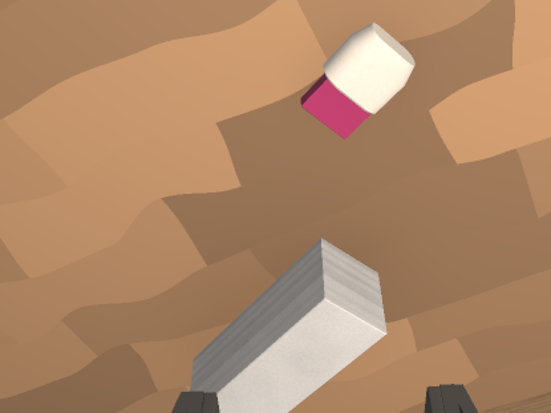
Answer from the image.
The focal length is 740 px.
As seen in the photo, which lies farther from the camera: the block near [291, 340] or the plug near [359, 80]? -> block
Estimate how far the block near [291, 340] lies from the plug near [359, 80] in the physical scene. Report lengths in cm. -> 8.8
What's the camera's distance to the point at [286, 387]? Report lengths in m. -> 0.257
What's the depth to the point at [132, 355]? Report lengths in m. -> 0.292
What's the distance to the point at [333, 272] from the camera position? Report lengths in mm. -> 245
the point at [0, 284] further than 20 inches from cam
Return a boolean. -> False
